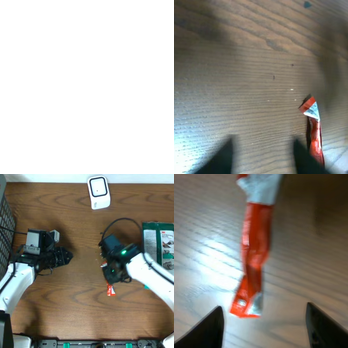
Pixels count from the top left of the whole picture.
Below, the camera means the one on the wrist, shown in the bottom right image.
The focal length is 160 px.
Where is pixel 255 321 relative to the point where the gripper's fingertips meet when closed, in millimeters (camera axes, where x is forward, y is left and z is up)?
(86, 6, -36)

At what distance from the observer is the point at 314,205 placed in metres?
0.131

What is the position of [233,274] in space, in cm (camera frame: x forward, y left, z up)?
(15.9, 2.8, -1.4)

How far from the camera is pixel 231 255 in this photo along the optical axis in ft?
0.496

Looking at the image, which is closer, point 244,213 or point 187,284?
point 244,213

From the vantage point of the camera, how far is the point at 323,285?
15.9 cm

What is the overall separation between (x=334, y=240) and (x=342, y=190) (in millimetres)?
42

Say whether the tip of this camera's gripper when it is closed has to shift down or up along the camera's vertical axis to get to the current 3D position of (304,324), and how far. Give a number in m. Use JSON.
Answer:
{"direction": "down", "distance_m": 0.039}

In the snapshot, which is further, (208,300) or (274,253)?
(208,300)

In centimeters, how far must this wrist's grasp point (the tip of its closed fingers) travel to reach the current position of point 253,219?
7.0

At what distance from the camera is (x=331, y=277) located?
0.510ft

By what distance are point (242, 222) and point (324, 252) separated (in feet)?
0.262

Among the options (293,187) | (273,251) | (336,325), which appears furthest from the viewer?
(273,251)

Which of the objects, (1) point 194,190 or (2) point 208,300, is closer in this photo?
(1) point 194,190

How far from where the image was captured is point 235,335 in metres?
0.191

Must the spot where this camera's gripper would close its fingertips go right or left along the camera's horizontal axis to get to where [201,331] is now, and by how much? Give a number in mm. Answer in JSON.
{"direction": "left", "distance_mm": 24}

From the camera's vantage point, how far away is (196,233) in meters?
0.144

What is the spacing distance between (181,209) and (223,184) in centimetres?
4.3

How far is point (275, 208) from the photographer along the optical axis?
133 mm

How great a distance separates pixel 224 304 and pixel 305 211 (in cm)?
12.6

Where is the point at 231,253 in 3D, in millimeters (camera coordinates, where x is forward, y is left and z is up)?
(150, 28, 7)

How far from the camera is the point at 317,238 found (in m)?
0.141

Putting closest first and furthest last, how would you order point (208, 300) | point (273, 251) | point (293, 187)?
1. point (293, 187)
2. point (273, 251)
3. point (208, 300)

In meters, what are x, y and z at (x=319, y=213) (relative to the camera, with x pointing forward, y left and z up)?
(0.133, -0.050, 0.041)

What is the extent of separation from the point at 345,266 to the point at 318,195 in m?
0.072

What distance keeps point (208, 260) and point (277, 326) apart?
0.358ft

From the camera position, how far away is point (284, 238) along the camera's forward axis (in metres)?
0.143
